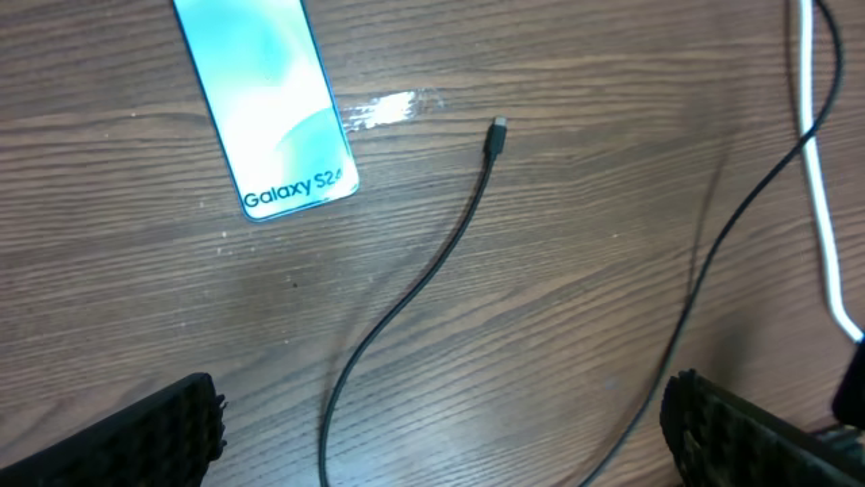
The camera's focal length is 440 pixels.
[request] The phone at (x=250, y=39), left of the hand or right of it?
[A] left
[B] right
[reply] A
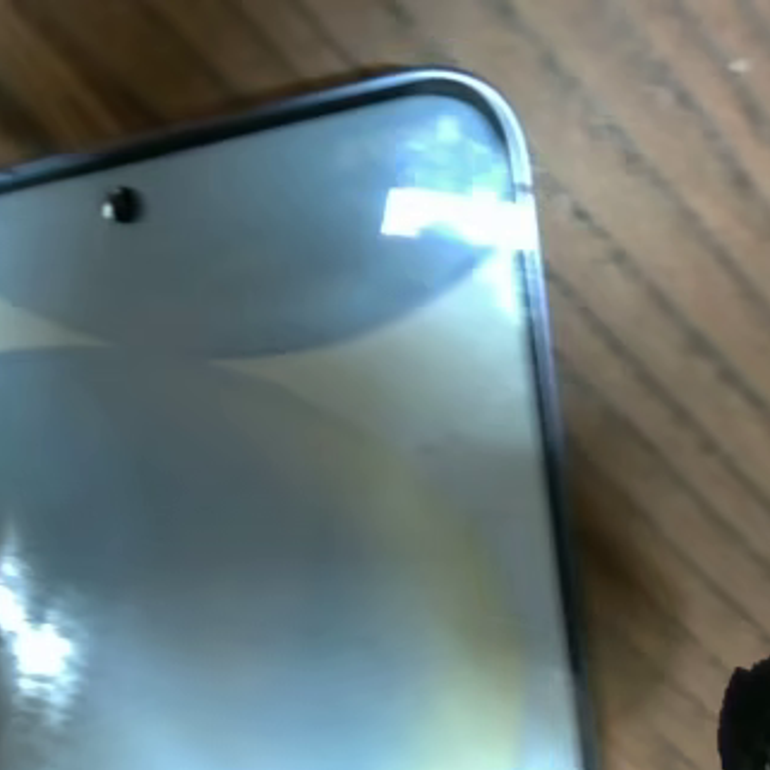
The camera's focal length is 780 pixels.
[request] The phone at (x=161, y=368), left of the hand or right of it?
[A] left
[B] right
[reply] A
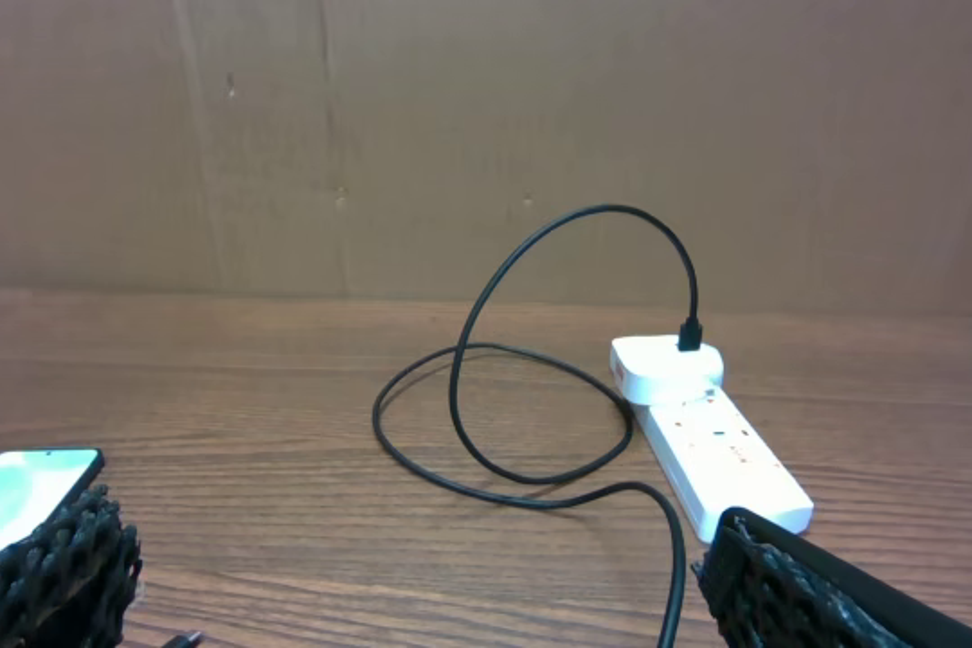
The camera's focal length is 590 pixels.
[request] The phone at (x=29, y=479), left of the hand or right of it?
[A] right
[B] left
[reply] B
